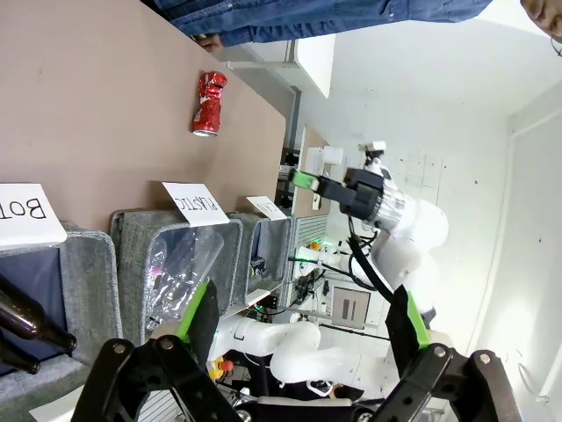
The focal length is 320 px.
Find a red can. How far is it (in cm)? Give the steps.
Position in the image: (208, 104)
Edges: (198, 102), (222, 106)
Span in pixels = √((222 - 198)² + (106 - 102)²) = 24 px
Real span ≈ 4.9 cm
Depth = focal length × real span / span in pixels = 320 × 4.9 / 24 = 65.3 cm
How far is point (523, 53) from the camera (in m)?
1.627
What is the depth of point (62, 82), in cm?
32.4
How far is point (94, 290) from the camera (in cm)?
38.6
